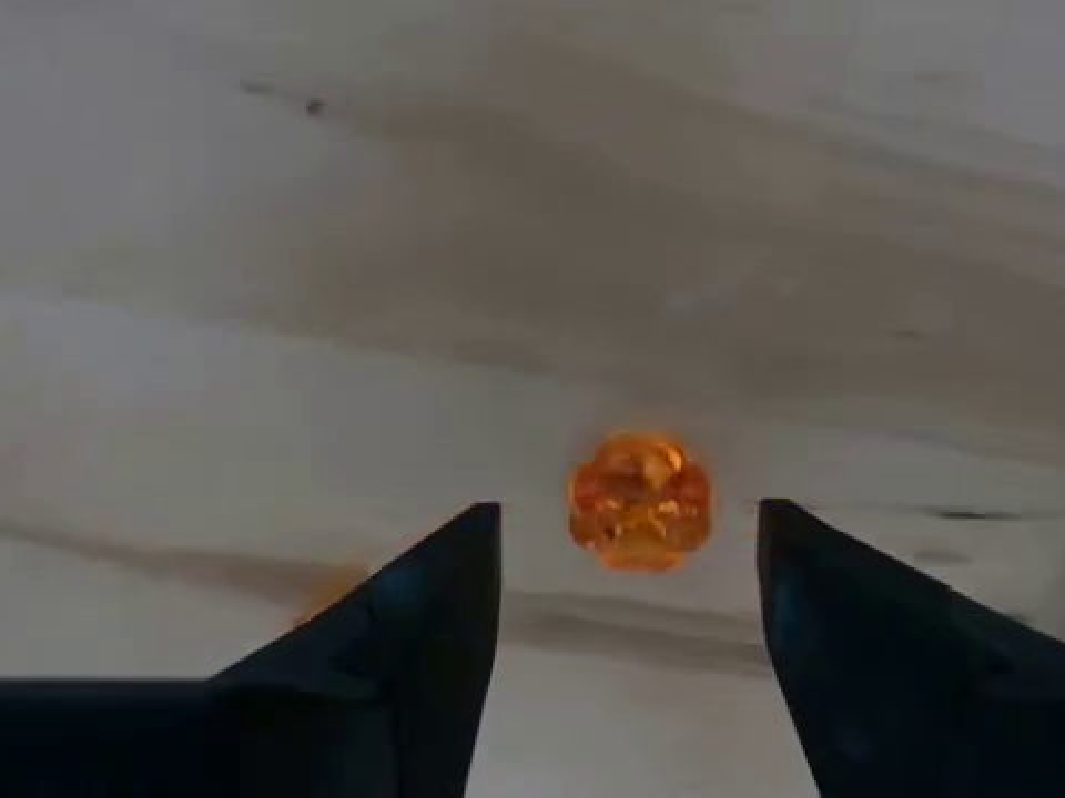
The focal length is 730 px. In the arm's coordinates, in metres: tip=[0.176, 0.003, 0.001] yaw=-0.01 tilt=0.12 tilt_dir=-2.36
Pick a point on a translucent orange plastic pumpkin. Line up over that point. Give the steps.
Translucent orange plastic pumpkin: at (642, 499)
Spot straight below the gripper: (633, 508)
Error right in the image ≈ 0.001 m
Error up in the image ≈ 0.001 m
Image right, in the arm's axes = (cos(yaw), sin(yaw)) = (cos(-0.01), sin(-0.01)) = (1.000, -0.010)
Image up, in the arm's axes = (-sin(yaw), cos(yaw)) = (0.010, 1.000)
Move = error right × image right + error up × image up = 0.001 × (1.000, -0.010) + 0.001 × (0.010, 1.000) = (0.001, 0.001) m
Target = tip + move = (0.176, 0.003) + (0.001, 0.001) = (0.177, 0.004) m
Length of the move = √(0.001² + 0.001²) = 0.001 m
Lined up already (within 0.02 m)? 0.001 < 0.02, so yes
